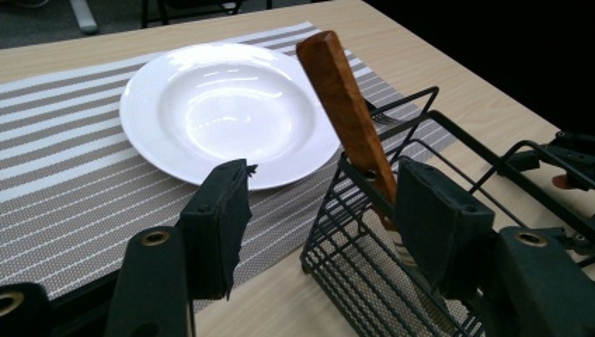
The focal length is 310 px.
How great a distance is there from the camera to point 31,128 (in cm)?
27.6

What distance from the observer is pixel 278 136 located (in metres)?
0.31

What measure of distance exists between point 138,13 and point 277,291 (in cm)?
193.7

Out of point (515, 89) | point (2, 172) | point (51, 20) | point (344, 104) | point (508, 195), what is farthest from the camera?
point (51, 20)

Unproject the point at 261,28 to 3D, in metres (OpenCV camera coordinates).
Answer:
(-0.055, -0.213, 0.463)

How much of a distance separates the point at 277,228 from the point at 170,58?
0.704 feet

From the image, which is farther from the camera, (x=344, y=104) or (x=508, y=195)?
(x=508, y=195)

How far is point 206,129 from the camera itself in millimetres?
302

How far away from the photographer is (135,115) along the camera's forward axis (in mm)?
264

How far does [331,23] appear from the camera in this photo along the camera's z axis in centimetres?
51.4

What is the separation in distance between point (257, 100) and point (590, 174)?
0.33 metres

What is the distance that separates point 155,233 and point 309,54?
0.08 m

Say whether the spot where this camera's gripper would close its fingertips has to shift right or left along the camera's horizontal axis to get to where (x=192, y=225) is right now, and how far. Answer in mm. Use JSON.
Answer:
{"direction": "left", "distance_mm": 34}

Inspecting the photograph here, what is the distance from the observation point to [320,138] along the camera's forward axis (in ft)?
0.95

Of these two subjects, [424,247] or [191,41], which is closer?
[424,247]

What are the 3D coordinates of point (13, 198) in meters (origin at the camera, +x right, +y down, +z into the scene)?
(-0.219, 0.023, 0.233)

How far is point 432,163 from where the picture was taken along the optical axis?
0.34 metres

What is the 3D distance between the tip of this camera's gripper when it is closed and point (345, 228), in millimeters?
162

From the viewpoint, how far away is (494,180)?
0.34 metres

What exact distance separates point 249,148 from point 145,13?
120.5cm

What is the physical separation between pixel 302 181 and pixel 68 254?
191mm

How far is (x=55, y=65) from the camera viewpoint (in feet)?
1.10

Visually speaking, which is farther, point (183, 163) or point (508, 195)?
point (508, 195)

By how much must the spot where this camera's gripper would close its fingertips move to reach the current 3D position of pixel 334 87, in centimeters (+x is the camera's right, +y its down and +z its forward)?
(0.5, -3.9, 0.4)

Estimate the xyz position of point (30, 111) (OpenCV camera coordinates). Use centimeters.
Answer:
(-25.4, -5.4, 28.8)

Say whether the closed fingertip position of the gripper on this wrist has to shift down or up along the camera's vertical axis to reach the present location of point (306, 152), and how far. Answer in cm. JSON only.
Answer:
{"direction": "up", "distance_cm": 2.2}

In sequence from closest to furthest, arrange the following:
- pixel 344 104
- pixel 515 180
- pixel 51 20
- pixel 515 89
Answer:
1. pixel 344 104
2. pixel 515 180
3. pixel 515 89
4. pixel 51 20
